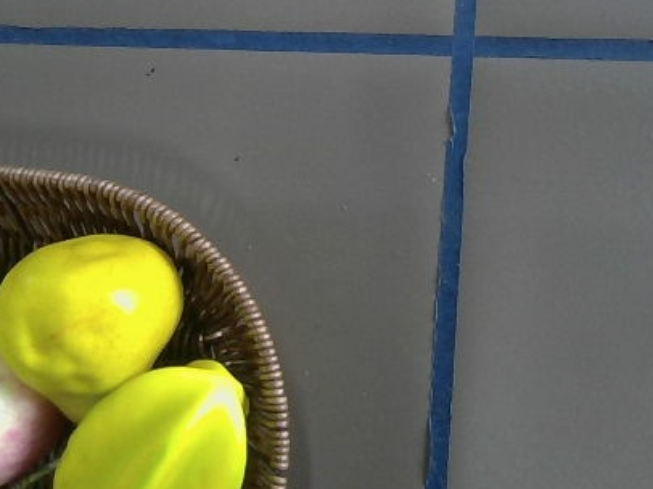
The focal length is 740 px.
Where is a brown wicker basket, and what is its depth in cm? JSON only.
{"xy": [24, 209], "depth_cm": 35.7}
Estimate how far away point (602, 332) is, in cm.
34.0
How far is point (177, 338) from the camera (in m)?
0.360
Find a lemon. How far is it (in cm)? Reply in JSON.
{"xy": [86, 312], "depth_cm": 29.2}
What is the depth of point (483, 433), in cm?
34.5
